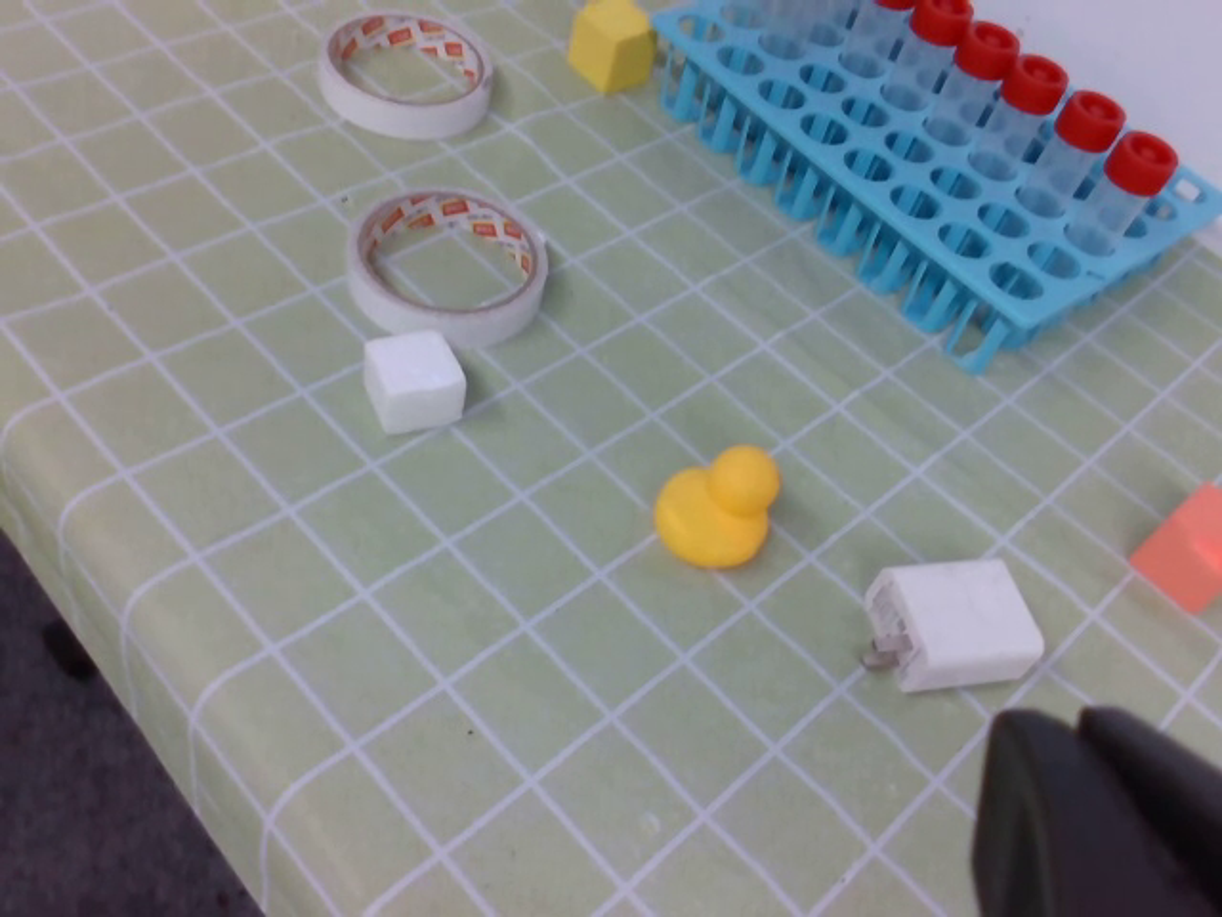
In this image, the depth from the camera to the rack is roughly 58.8 cm.
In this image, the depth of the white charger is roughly 44.8 cm.
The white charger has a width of 6.1 cm.
